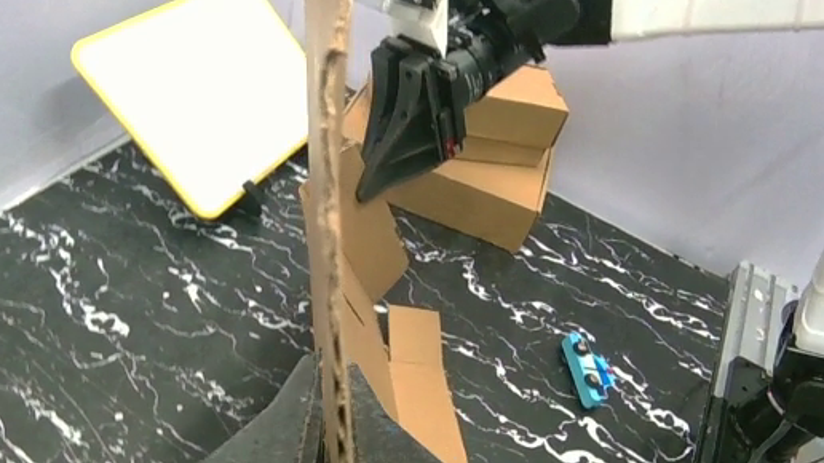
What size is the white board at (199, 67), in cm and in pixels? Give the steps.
Real size ≈ 21.1 cm
Edge pixels: (153, 10), (278, 165)
Size in pixels = sqrt((278 - 153)^2 + (165 - 10)^2) = 199 px
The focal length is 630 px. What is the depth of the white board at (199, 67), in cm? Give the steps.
Distance from the camera = focal length * real size / size in pixels = 630 * 21.1 / 199 = 66.8 cm
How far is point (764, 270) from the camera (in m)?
0.819
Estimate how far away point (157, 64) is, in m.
0.651
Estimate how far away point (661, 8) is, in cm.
44.6
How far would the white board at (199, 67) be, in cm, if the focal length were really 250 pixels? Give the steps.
Distance from the camera = focal length * real size / size in pixels = 250 * 21.1 / 199 = 26.5 cm
